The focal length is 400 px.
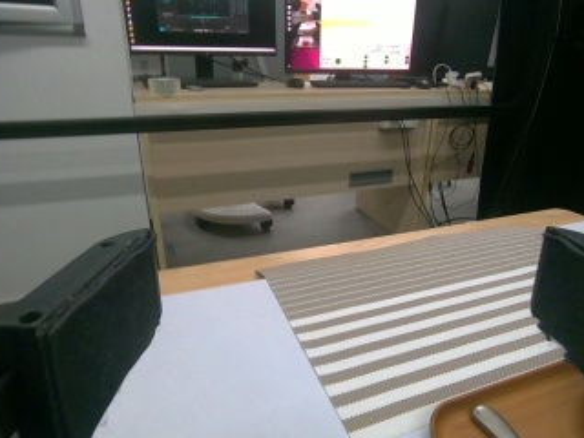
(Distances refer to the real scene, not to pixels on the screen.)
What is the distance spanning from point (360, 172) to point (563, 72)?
2.641 ft

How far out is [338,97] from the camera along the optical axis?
146.8cm

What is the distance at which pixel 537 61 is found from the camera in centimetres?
135.6

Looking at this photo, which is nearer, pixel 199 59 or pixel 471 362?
pixel 471 362

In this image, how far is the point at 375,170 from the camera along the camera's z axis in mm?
1697

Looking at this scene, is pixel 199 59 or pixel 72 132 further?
pixel 199 59

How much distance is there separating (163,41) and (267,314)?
152.5cm

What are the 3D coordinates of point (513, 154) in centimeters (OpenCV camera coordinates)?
(84.2, -24.6, 147.3)

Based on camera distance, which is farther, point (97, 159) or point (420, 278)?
point (97, 159)

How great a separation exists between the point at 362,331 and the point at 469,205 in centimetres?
195.7

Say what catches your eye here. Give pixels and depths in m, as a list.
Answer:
- placemat (424, 309): 0.414 m

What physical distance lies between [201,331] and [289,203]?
2.00 meters

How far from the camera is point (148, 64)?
1727mm

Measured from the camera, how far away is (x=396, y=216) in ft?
6.48

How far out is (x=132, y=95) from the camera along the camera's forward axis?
1.25 meters

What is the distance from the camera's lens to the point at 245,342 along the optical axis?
36.7cm

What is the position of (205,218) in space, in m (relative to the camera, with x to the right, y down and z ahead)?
(-0.442, -0.004, 2.043)

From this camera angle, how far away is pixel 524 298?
0.43 m
